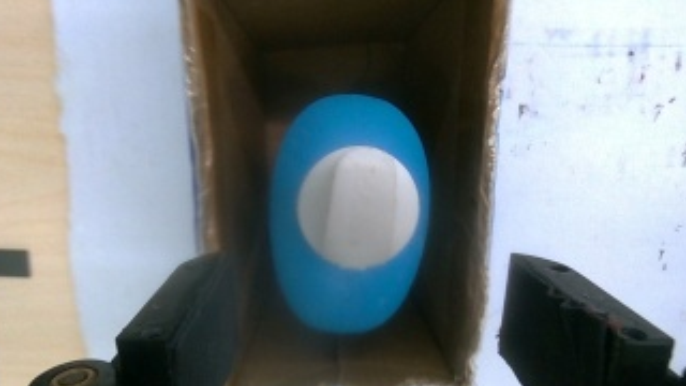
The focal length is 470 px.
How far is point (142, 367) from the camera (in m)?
0.07
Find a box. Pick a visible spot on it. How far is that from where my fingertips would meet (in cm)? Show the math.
Where the fingertips would meet: at (363, 284), depth ≈ 11.4 cm
Box: at (281, 52), depth ≈ 29.9 cm
Ahead = object depth - fingertip depth = 29.9 - 11.4 = 18.5 cm
Right of the fingertips ≈ -3.7 cm
Down from the fingertips ≈ -13.7 cm
Distance = √(ahead² + right² + down²) = √(18.5² + (-3.7)² + (-13.7)²) = 23.3 cm
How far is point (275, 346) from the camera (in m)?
0.20
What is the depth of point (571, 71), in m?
0.30
